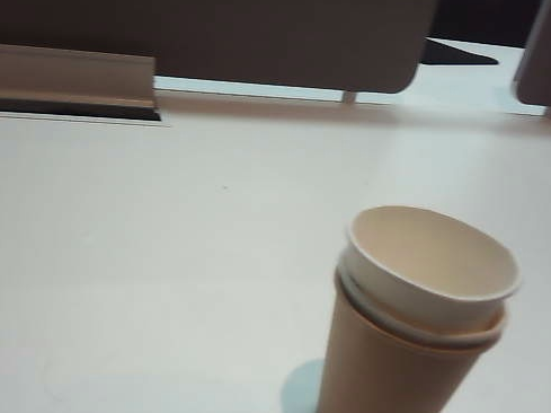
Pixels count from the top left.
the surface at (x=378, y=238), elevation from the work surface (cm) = 10.7
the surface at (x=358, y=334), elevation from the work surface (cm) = 8.4
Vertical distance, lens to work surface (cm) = 22.2
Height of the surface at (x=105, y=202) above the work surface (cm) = 0.0
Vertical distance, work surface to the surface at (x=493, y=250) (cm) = 11.5
